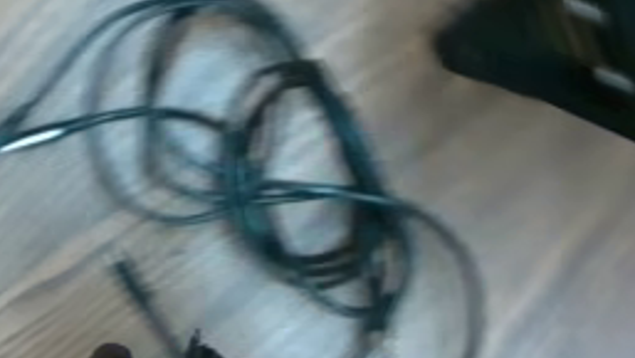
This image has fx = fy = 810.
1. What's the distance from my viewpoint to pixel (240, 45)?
approximately 42.8 centimeters
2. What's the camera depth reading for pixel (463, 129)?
approximately 44.8 centimeters
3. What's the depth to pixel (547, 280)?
approximately 45.2 centimeters
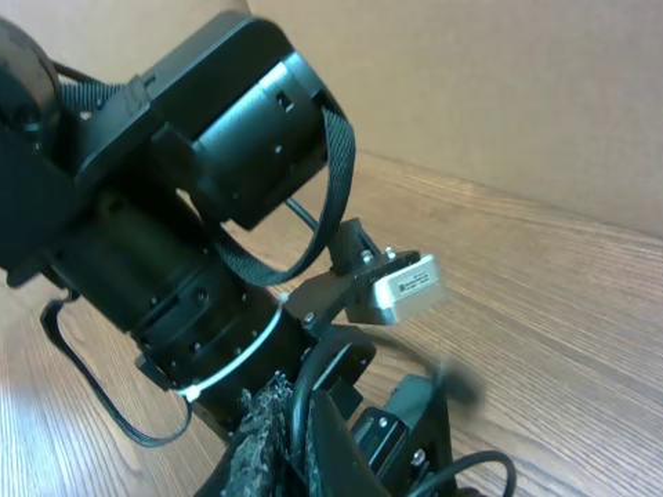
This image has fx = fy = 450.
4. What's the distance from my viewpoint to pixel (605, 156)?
approximately 46.7 centimeters
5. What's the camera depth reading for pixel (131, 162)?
approximately 15.6 centimeters
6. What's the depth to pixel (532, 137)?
approximately 51.8 centimeters
